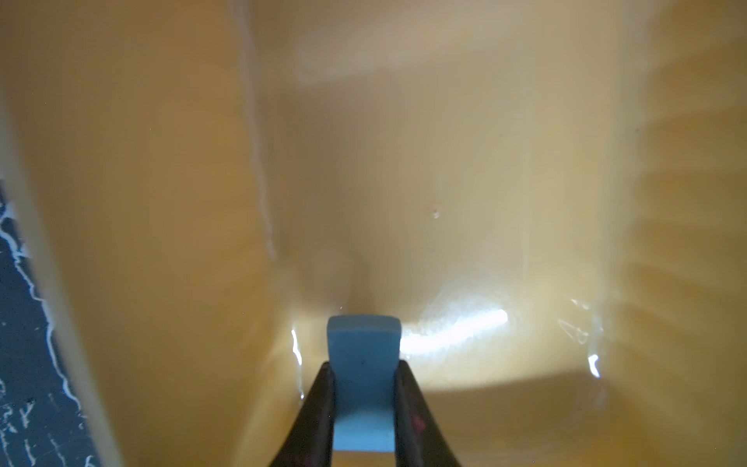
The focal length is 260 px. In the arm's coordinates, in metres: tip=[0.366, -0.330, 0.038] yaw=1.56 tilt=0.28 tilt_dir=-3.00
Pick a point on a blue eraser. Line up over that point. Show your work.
Blue eraser: pixel (362, 336)
Spot straight below the gripper: (366, 376)
Gap right in the image ≈ -0.001 m
Gap up in the image ≈ 0.020 m
Image right, in the arm's axes = (cos(yaw), sin(yaw)) = (cos(1.56), sin(1.56)) = (0.011, 1.000)
Image up, in the arm's axes = (-sin(yaw), cos(yaw)) = (-1.000, 0.011)
Move = gap right × image right + gap up × image up = -0.001 × (0.011, 1.000) + 0.020 × (-1.000, 0.011) = (-0.020, -0.001) m
Target = tip + move = (0.366, -0.330) + (-0.020, -0.001) = (0.346, -0.331) m
Length of the move = √((-0.020)² + (-0.001)²) = 0.02002 m
Lined up before moving (within 0.02 m)? 0.02002 ≥ 0.02, so no
